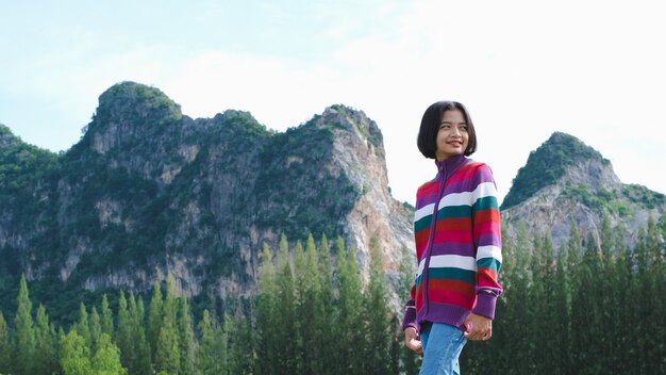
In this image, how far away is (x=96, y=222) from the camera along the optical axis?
7888 cm

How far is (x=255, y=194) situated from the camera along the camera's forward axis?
224ft

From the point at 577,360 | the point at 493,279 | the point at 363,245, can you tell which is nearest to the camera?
the point at 493,279

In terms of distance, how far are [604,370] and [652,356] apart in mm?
1473

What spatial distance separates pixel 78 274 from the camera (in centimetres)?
7506

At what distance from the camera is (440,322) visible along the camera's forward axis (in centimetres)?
340

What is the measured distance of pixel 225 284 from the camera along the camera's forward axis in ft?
215

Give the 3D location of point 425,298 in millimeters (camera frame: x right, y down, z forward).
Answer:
(397, 479, 3541)

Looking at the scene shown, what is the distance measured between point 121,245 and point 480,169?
75699 mm

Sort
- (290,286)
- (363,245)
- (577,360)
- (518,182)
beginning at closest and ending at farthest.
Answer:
(577,360) < (290,286) < (363,245) < (518,182)

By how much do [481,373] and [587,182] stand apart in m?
46.7

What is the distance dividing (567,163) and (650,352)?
148 ft

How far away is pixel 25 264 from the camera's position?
79.5 metres

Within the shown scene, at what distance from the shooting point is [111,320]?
45.5 metres

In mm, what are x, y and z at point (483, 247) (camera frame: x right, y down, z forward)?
(607, 243, 3312)

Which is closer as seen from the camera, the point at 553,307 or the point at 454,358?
the point at 454,358

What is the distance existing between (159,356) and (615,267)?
20941 millimetres

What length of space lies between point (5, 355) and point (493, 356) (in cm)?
2848

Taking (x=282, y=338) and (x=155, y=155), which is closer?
(x=282, y=338)

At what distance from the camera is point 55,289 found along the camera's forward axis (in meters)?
74.9

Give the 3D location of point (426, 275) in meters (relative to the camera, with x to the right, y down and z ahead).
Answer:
(0.40, 0.38, 3.56)

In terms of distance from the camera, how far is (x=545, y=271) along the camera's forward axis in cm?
2934

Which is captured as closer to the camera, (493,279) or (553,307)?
(493,279)
